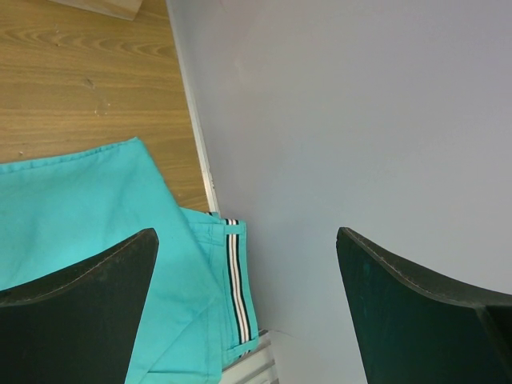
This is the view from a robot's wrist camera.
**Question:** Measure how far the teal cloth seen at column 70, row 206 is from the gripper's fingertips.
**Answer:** The distance separating the teal cloth seen at column 70, row 206 from the fingertips is 10.4 inches.

